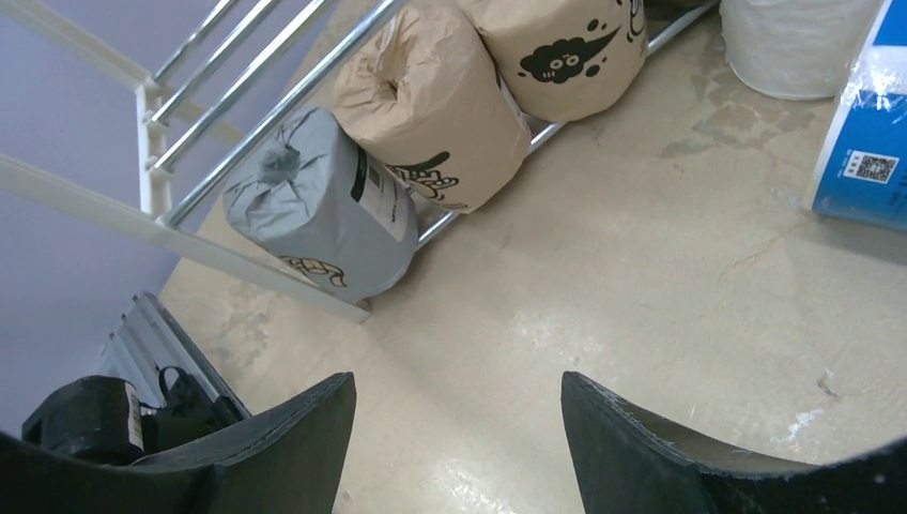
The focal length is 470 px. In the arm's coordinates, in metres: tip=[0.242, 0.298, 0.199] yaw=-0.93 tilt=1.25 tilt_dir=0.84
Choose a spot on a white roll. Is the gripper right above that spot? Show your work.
White roll: pixel (792, 38)
Going straight down, the gripper lands at: (605, 433)
Offset right in the picture ≈ 0.152 m
Offset up in the picture ≈ 0.194 m
Picture right, in the arm's axes = (cos(yaw), sin(yaw)) = (cos(-0.93), sin(-0.93)) = (0.598, -0.802)
Picture up, in the arm's axes = (-sin(yaw), cos(yaw)) = (0.802, 0.598)
Move = offset right * picture right + offset up * picture up = 0.152 * (0.598, -0.802) + 0.194 * (0.802, 0.598) = (0.246, -0.006) m
Target = tip + move = (0.242, 0.298) + (0.246, -0.006) = (0.488, 0.292) m
Length of the move = sqrt(0.246^2 + (-0.006)^2) = 0.246 m
Lined up (within 0.02 m)? 0.246 >= 0.02, so no
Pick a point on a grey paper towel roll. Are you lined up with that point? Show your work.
Grey paper towel roll: pixel (316, 203)
Going straight down, the gripper lands at: (605, 433)
Offset right in the picture ≈ -0.122 m
Offset up in the picture ≈ 0.129 m
Picture right, in the arm's axes = (cos(yaw), sin(yaw)) = (cos(-0.93), sin(-0.93)) = (0.598, -0.802)
Picture up, in the arm's axes = (-sin(yaw), cos(yaw)) = (0.802, 0.598)
Move = offset right * picture right + offset up * picture up = -0.122 * (0.598, -0.802) + 0.129 * (0.802, 0.598) = (0.031, 0.175) m
Target = tip + move = (0.242, 0.298) + (0.031, 0.175) = (0.273, 0.473) m
Length of the move = sqrt(0.031^2 + 0.175^2) = 0.178 m
Lined up (within 0.02 m)? 0.178 >= 0.02, so no
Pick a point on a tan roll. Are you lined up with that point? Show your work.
Tan roll: pixel (426, 111)
Going straight down, the gripper lands at: (605, 433)
Offset right in the picture ≈ -0.040 m
Offset up in the picture ≈ 0.162 m
Picture right, in the arm's axes = (cos(yaw), sin(yaw)) = (cos(-0.93), sin(-0.93)) = (0.598, -0.802)
Picture up, in the arm's axes = (-sin(yaw), cos(yaw)) = (0.802, 0.598)
Move = offset right * picture right + offset up * picture up = -0.040 * (0.598, -0.802) + 0.162 * (0.802, 0.598) = (0.106, 0.129) m
Target = tip + move = (0.242, 0.298) + (0.106, 0.129) = (0.348, 0.427) m
Length of the move = sqrt(0.106^2 + 0.129^2) = 0.167 m
Lined up (within 0.02 m)? 0.167 >= 0.02, so no
